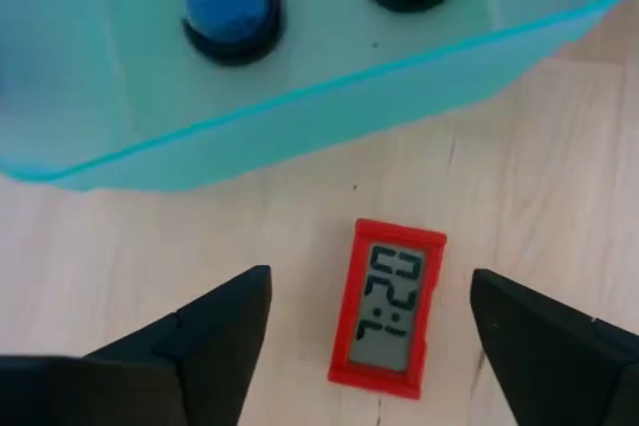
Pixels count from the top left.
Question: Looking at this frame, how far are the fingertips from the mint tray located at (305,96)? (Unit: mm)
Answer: 54 mm.

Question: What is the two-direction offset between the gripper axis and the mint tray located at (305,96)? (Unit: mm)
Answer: Left: 17 mm; up: 51 mm.

